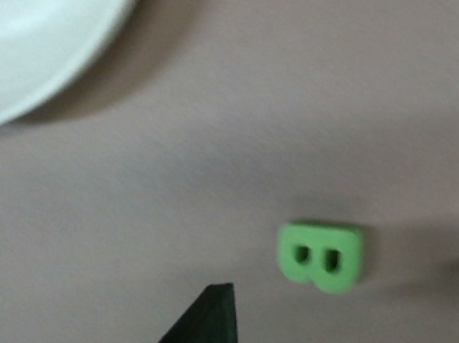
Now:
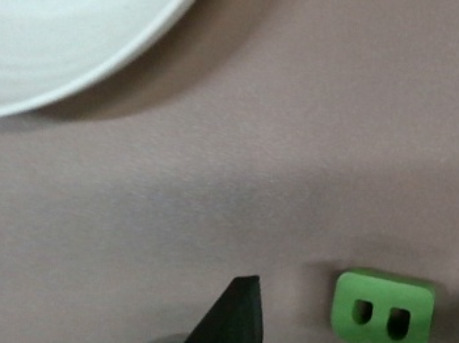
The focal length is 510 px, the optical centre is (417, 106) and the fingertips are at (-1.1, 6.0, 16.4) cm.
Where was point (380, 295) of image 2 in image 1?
[314, 240]
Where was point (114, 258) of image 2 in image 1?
[101, 234]
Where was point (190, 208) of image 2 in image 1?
[157, 187]
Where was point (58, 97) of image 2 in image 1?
[26, 108]
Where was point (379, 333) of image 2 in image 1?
[317, 270]
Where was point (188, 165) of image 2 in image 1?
[148, 151]
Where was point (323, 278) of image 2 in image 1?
[270, 230]
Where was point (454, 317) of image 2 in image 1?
[391, 253]
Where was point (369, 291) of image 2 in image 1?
[305, 237]
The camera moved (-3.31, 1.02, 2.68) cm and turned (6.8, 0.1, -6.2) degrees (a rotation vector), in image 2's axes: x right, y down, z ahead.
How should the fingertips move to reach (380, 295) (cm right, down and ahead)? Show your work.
Same point in image 1: (314, 240)
Lens distortion: small
Corrected for the turn = (314, 240) rotated by (-6.8, -0.1, 6.2) degrees = (291, 294)
Parallax in x = 291 − 380 = -89 px
Pixels from centre = 291 − 417 = -126 px
Depth = (focal length × move right − pixels from centre × move ahead) / parallax = (510 × (-3.31) − (-126) × 2.68) / (-89) = (-1688.1 − (-337.68)) / (-89) = -1350.42 / (-89) = 15.2 cm
Right of the camera = (x − centre x) × depth / focal length = (380 − 417) × 15.2 / 510 = -1.1 cm
Down from the camera = (y − centre y) × depth / focal length = (295 − 106) × 15.2 / 510 = 5.6 cm
From the fingertips = (right, down, depth) − fingertips = (-1.1, 5.6, 15.2) − (-1.1, 6.0, 16.4) = (0.0, -0.4, -1.2) cm
If I closed now, would that point be between the fingertips? yes
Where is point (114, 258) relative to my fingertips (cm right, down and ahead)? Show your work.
Same point in image 1: (101, 234)
Lens distortion: small
Corrected for the turn = (101, 234) rotated by (-6.8, -0.1, 6.2) degrees = (73, 264)
Parallax in x = 73 − 114 = -41 px
Pixels from centre = 73 − 417 = -344 px
Depth = (focal length × move right − pixels from centre × move ahead) / parallax = (510 × (-3.31) − (-344) × 2.68) / (-41) = (-1688.1 − (-921.92)) / (-41) = -766.18 / (-41) = 18.7 cm
Right of the camera ≈ -11.3 cm
Down from the camera ≈ 5.7 cm
From the fingertips = (right, down, depth) − fingertips = (-11.3, 5.7, 18.7) − (-1.1, 6.0, 16.4) = (-10.2, -0.3, 2.3) cm
If I closed now, would that point be between the fingertips? no
